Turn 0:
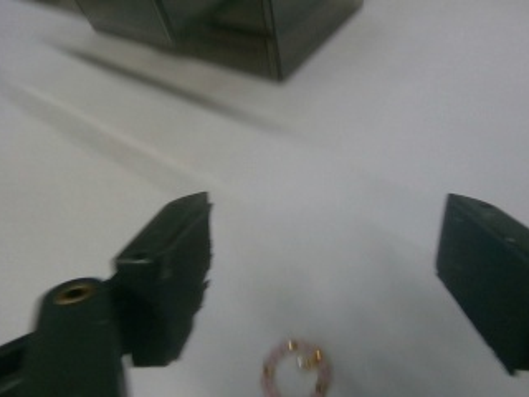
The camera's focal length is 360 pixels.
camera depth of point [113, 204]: 21.9 cm.
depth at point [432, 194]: 18.3 cm.
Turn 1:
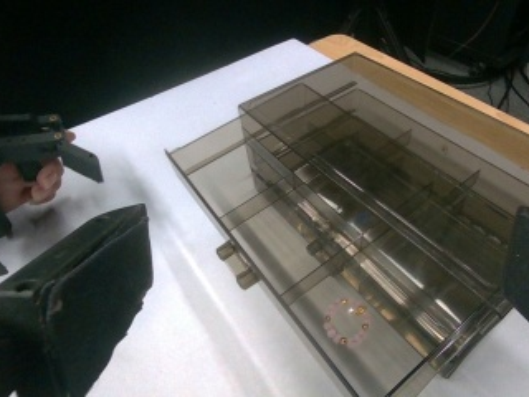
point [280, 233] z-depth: 33.6 cm.
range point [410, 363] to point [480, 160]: 16.3 cm.
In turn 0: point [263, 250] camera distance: 18.1 cm.
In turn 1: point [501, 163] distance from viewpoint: 25.6 cm.
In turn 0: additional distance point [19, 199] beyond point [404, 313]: 8.6 cm.
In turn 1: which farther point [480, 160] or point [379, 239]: Point [480, 160].
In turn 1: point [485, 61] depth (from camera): 145.5 cm.
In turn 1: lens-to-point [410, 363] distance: 24.7 cm.
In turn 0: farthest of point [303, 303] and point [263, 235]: Point [263, 235].
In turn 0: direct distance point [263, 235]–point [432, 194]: 9.1 cm.
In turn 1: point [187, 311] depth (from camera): 29.9 cm.
